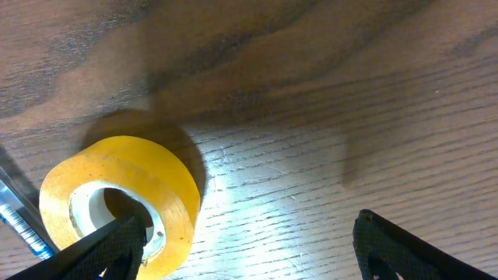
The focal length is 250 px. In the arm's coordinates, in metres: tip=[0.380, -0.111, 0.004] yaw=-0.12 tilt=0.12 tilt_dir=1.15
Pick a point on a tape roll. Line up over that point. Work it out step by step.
Tape roll: at (125, 163)
Going straight down, the gripper lands at: (245, 208)
Offset right in the image ≈ -0.038 m
Offset up in the image ≈ 0.031 m
Image right, in the arm's axes = (cos(yaw), sin(yaw)) = (cos(-0.12), sin(-0.12)) = (0.993, -0.120)
Image up, in the arm's axes = (-sin(yaw), cos(yaw)) = (0.120, 0.993)
Move = offset right × image right + offset up × image up = -0.038 × (0.993, -0.120) + 0.031 × (0.120, 0.993) = (-0.034, 0.035) m
New position = tip + move = (0.380, -0.111) + (-0.034, 0.035) = (0.346, -0.076) m
Length of the move = √((-0.034)² + 0.035²) = 0.049 m
Already lined up (within 0.02 m)? 0.049 ≥ 0.02, so no
